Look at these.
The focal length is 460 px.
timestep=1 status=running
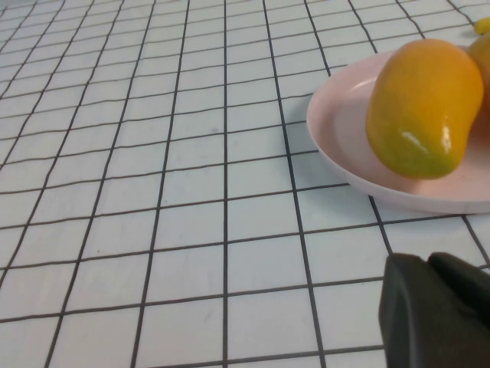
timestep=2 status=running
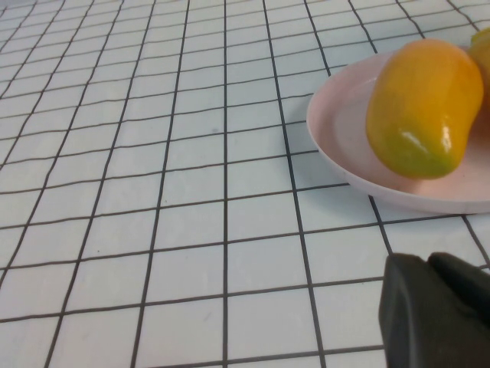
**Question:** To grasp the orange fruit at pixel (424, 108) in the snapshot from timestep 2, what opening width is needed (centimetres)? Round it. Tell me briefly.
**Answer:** Somewhere near 6 cm.

